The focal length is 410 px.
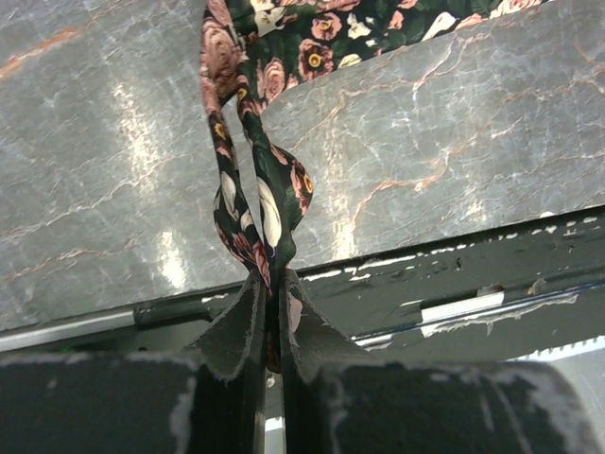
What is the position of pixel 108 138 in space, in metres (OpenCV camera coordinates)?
(-0.114, -0.052, 0.231)

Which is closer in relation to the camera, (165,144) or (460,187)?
(165,144)

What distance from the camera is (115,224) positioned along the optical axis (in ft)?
0.813

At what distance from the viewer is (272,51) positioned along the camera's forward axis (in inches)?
8.85

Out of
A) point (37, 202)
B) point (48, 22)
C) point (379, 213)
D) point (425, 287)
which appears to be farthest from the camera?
point (425, 287)

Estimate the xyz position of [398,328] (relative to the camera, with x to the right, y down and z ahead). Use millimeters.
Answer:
(73, 78, 319)

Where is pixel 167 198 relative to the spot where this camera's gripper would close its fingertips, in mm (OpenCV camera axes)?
(-73, -37, 101)

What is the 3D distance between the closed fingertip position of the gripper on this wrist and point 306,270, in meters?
0.145

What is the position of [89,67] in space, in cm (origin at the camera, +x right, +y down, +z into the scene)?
(-11.8, -8.8, 21.8)

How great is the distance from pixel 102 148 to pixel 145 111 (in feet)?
0.111

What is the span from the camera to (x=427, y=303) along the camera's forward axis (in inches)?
12.54

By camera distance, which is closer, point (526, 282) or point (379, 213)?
point (379, 213)

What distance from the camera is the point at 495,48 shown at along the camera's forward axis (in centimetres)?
26.6

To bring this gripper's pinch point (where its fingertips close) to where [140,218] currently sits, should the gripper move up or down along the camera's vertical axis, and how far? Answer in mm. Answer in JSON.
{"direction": "up", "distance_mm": 24}

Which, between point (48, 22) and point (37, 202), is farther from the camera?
point (37, 202)

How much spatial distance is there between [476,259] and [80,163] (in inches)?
11.09

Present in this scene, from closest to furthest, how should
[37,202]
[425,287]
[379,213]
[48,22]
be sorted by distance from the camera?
[48,22] → [37,202] → [379,213] → [425,287]

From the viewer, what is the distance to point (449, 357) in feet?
1.097

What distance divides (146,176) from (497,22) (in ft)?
0.782

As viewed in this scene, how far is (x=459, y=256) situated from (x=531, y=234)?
0.195 feet

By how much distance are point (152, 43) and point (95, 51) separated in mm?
31

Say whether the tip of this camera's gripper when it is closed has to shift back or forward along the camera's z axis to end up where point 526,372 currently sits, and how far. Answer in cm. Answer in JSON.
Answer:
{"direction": "back", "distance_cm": 11.5}

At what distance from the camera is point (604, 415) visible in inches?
16.04

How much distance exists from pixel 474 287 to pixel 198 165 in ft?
0.744

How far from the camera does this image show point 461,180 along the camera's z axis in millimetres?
291

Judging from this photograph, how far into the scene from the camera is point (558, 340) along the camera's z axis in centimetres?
35.6

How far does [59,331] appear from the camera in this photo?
0.853ft
